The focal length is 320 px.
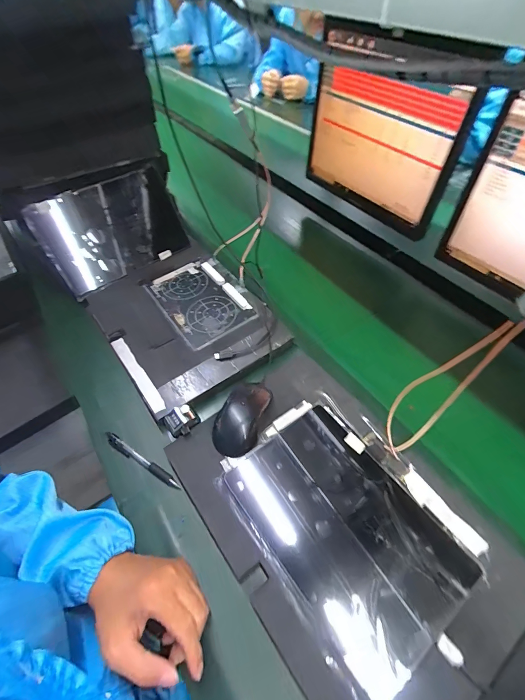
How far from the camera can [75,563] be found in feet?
1.115

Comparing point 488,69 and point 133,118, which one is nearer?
point 488,69

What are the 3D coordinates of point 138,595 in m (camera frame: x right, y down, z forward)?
(-0.116, 0.231, 0.305)

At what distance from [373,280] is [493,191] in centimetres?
37.8

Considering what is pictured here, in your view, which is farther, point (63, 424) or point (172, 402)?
point (63, 424)

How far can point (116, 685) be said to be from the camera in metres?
0.293

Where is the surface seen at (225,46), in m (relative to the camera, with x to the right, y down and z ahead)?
(-0.205, -1.687, 1.806)

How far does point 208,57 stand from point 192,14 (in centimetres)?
17.6

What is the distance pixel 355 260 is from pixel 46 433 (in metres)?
0.881

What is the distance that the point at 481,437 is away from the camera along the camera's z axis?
0.452 metres

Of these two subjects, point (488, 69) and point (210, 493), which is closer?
point (488, 69)

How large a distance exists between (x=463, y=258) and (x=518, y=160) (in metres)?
0.175

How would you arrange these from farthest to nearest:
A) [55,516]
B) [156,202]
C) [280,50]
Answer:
[280,50], [156,202], [55,516]

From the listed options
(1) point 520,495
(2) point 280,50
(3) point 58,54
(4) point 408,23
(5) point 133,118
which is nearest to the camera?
(4) point 408,23

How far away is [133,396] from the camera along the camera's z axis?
770mm

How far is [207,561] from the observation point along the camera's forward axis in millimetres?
416

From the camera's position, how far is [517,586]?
1.145 feet

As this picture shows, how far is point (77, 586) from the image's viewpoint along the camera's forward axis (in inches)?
13.14

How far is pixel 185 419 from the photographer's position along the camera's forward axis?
17.67 inches

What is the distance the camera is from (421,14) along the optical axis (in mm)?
248

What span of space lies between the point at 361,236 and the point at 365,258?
4.23 inches

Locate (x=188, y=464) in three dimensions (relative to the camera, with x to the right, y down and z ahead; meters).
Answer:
(-0.101, 0.156, 0.440)

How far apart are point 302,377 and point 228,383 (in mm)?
119
